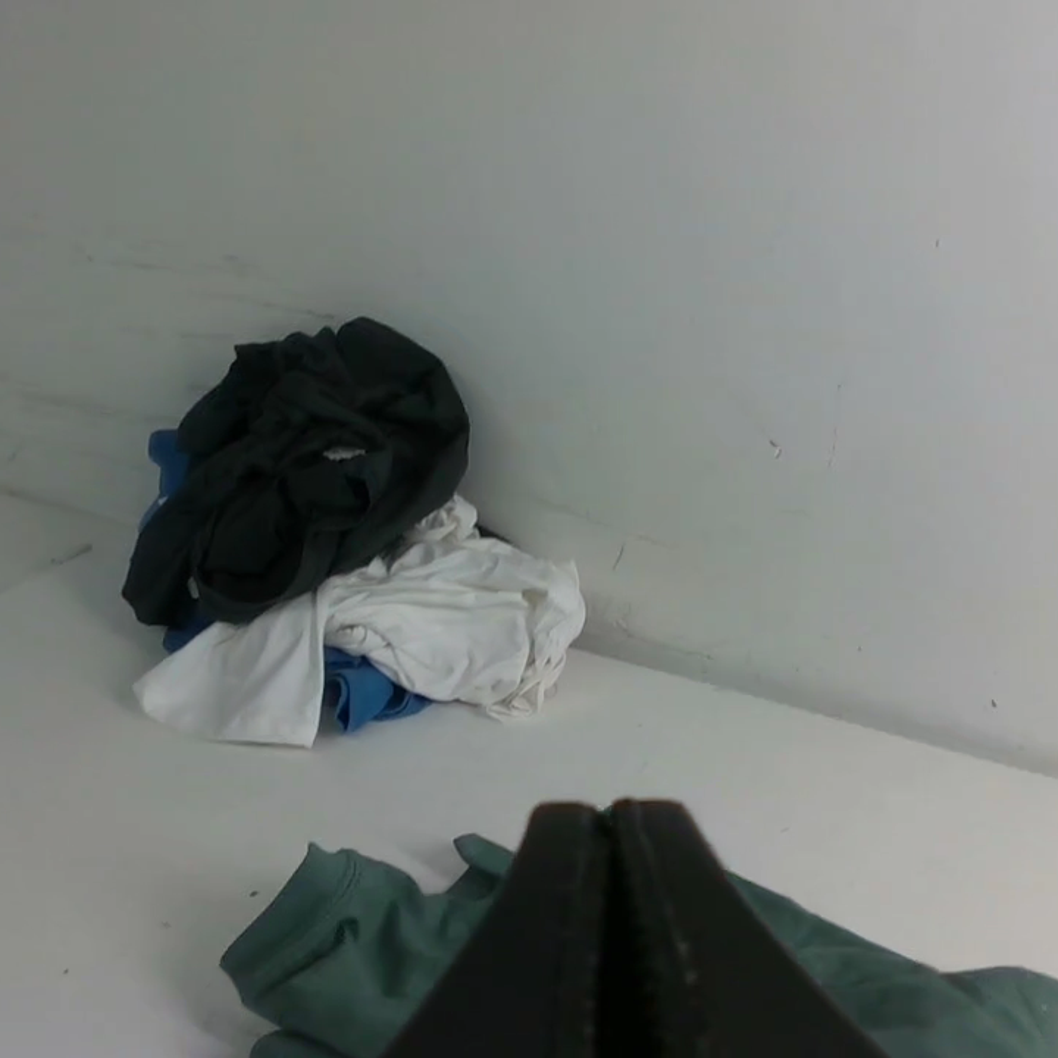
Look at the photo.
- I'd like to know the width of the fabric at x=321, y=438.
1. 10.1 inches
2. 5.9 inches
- 1
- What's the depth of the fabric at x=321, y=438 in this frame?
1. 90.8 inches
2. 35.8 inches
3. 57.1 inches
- 2
